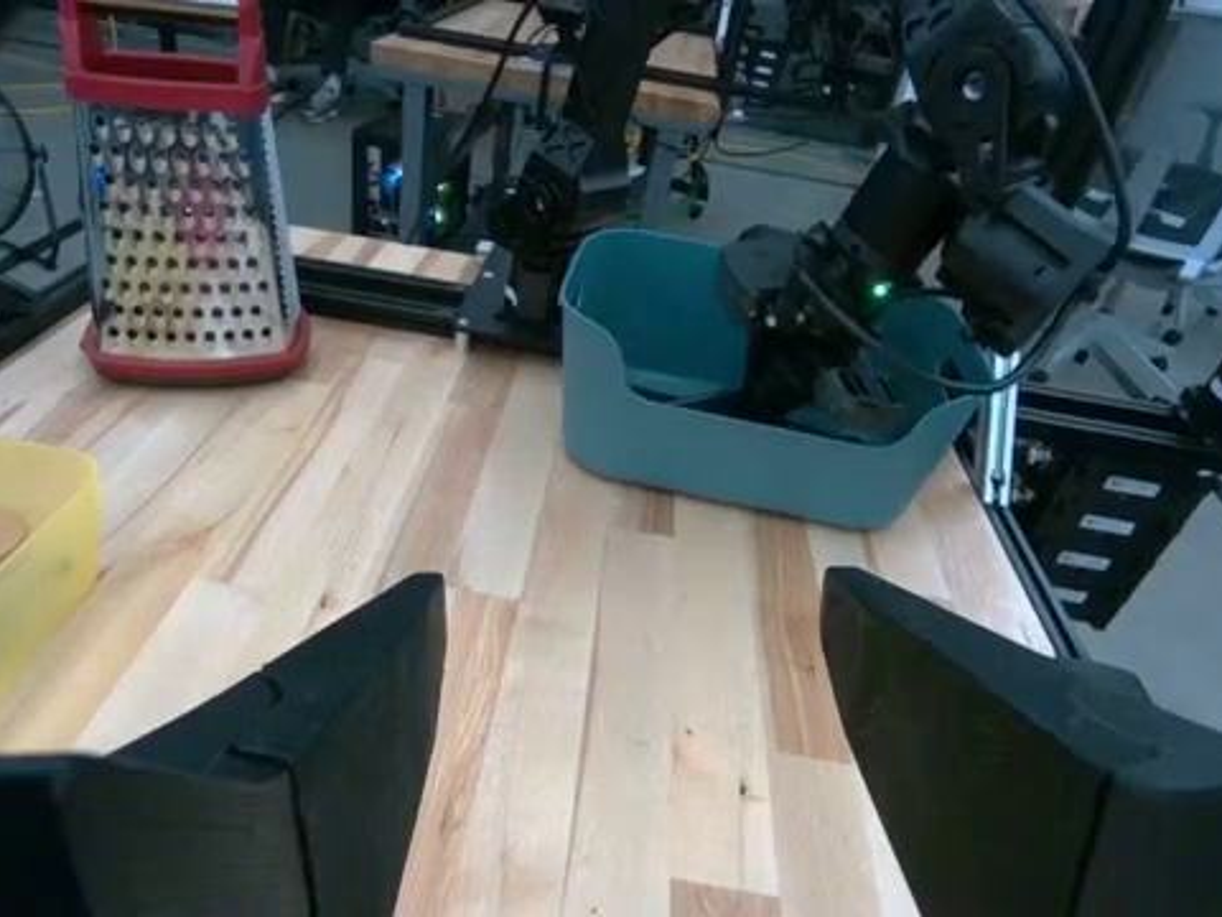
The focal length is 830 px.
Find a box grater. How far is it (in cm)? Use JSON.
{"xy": [194, 289], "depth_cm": 56.5}
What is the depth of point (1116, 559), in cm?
75.5
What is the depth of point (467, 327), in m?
0.69
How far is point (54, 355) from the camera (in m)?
0.60
